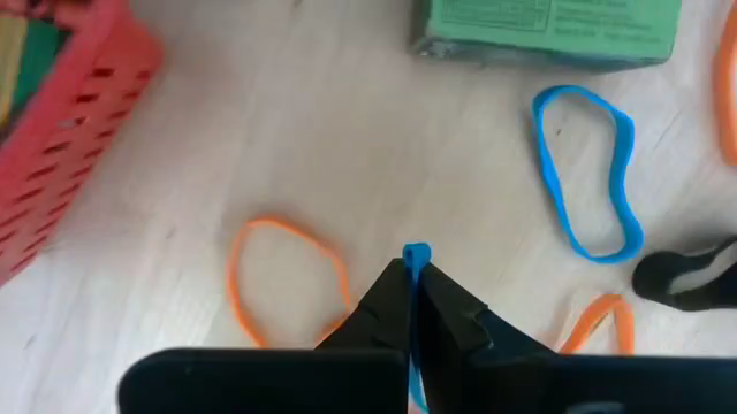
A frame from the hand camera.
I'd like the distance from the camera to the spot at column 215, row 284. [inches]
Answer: around 5.3 inches
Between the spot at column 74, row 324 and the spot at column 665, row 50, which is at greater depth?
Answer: the spot at column 74, row 324
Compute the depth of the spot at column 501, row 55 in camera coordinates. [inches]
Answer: around 4.5 inches
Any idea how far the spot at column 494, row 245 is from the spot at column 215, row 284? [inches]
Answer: around 4.1 inches
